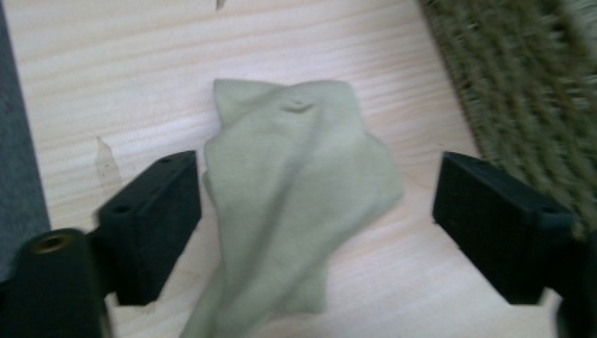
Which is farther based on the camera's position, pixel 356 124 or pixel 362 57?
pixel 362 57

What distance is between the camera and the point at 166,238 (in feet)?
0.252

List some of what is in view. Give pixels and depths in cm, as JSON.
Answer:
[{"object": "pale green sock", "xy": [296, 204], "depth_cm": 15.0}]

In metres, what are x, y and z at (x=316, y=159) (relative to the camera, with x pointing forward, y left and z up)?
(0.153, -0.009, 0.005)

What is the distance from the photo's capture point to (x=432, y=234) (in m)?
0.166

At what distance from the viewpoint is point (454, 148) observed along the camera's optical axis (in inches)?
6.94

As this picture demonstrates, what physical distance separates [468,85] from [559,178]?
6.6 cm

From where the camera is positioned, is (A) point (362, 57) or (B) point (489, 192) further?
(A) point (362, 57)

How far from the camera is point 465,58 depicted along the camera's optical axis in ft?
0.553

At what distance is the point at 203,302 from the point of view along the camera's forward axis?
0.480ft

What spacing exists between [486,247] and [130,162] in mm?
156

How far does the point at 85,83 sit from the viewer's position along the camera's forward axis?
15.8 centimetres

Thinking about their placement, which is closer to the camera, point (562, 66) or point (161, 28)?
point (562, 66)

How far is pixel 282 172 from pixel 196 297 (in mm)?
73

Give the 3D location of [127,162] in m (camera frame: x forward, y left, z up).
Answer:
(0.154, 0.087, 0.003)

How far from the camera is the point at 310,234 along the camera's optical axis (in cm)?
15.0

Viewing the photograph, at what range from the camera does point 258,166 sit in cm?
15.1

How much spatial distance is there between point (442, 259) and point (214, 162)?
131 millimetres
